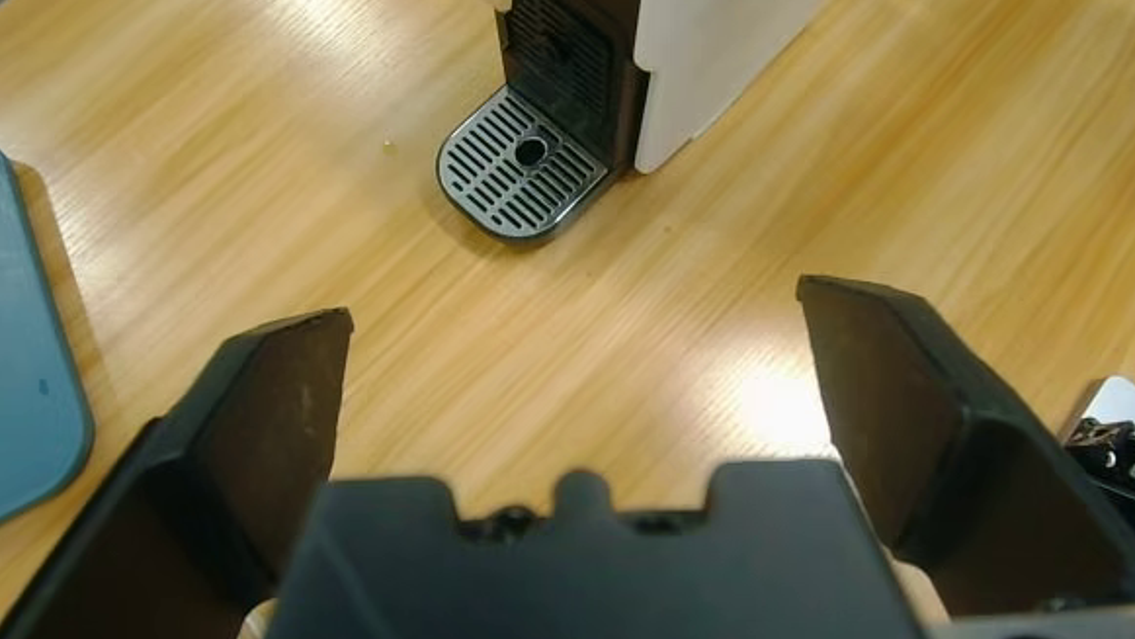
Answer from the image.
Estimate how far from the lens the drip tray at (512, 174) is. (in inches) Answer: 13.0
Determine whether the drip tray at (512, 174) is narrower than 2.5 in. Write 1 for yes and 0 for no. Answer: 0
